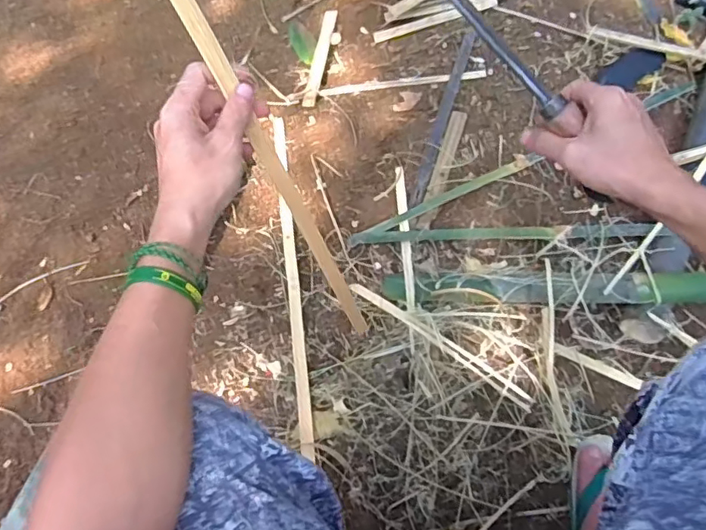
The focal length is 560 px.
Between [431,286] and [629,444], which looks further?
[431,286]

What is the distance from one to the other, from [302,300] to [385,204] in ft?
0.773

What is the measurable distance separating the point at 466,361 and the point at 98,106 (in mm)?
926

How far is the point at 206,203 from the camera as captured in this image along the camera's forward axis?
16.26 inches

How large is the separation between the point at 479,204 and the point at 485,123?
17.5 centimetres

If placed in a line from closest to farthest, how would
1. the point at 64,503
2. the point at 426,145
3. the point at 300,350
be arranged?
1. the point at 64,503
2. the point at 300,350
3. the point at 426,145

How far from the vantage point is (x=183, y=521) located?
36.1 cm

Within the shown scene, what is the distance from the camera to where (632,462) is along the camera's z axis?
46.3 cm

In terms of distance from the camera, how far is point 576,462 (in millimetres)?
797

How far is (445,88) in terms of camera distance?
3.552ft

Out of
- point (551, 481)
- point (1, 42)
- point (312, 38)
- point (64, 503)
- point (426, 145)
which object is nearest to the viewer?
point (64, 503)

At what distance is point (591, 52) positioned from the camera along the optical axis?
3.651 feet

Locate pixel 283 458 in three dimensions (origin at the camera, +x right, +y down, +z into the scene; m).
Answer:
(-0.053, 0.148, 0.428)

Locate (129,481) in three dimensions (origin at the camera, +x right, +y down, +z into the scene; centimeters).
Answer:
(-12.6, 12.2, 31.6)

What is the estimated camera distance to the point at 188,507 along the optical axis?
363 millimetres

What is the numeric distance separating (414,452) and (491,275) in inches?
11.58

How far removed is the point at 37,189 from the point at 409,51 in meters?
0.782

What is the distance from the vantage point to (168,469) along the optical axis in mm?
341

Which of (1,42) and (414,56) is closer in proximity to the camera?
(414,56)

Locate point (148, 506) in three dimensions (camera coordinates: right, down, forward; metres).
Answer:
(-0.118, 0.139, 0.323)

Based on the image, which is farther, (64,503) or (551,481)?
(551,481)

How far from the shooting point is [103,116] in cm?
116.9

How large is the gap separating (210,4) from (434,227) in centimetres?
76.0
